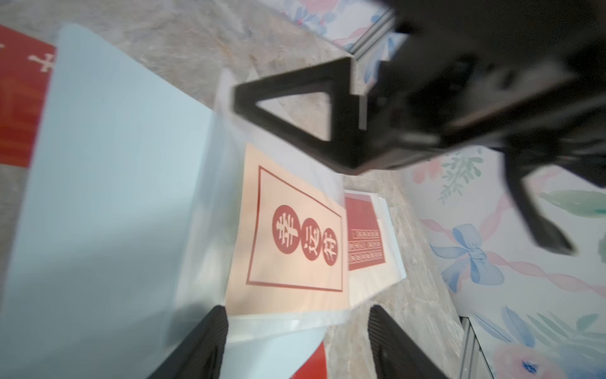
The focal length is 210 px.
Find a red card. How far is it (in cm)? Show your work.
Position in the image: (365, 254)
Edge pixels: (362, 194), (367, 266)
Span in the image = sqrt((367 - 362)^2 + (266 - 194)^2) = 72 px
Real span ≈ 10.9 cm
Depth = focal length * real span / span in the image = 210 * 10.9 / 72 = 31.8 cm
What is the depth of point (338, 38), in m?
0.537
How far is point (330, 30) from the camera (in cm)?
50.5
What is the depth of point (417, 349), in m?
0.067
